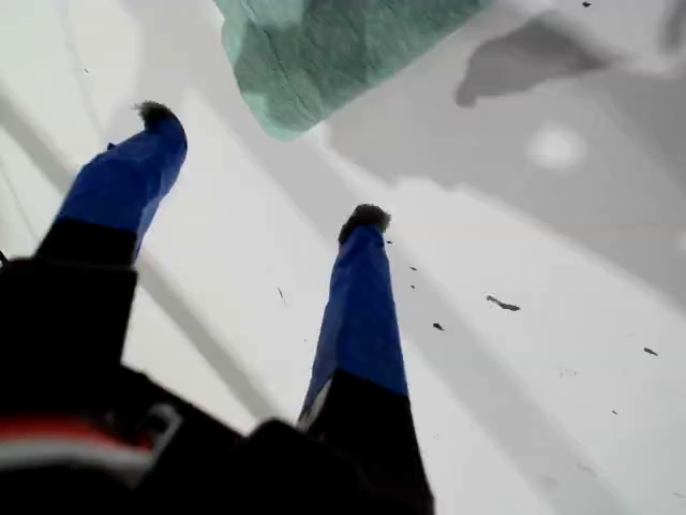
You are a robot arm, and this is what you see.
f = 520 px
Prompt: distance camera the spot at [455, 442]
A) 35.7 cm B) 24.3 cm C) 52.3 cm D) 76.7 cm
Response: B

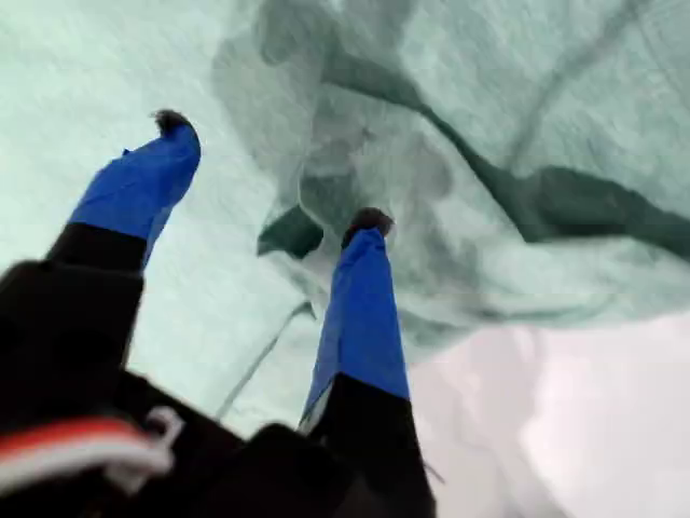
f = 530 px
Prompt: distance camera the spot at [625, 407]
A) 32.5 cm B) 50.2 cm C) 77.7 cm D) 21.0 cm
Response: D

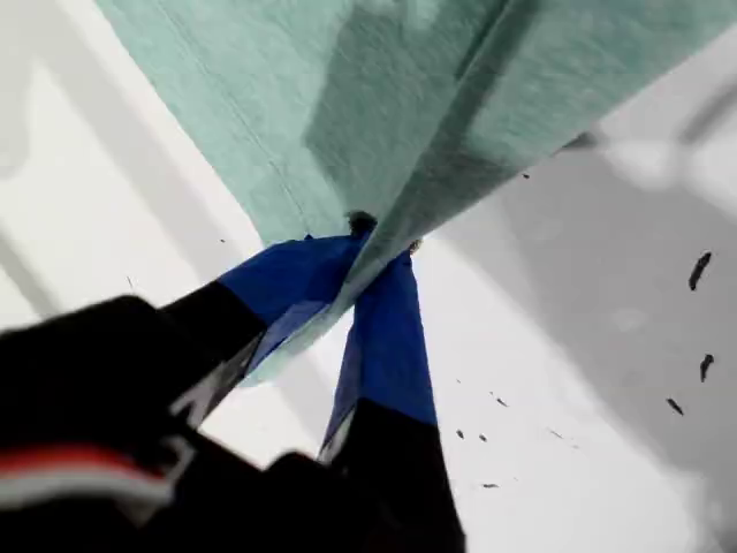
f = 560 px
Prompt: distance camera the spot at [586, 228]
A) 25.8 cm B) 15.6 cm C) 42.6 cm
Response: B

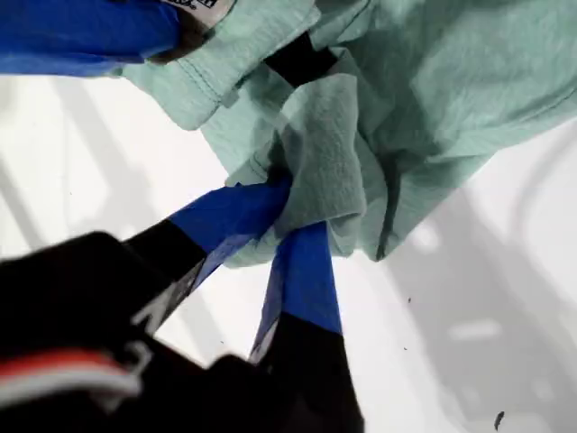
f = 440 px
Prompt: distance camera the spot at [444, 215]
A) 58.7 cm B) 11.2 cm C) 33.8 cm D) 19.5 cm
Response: D

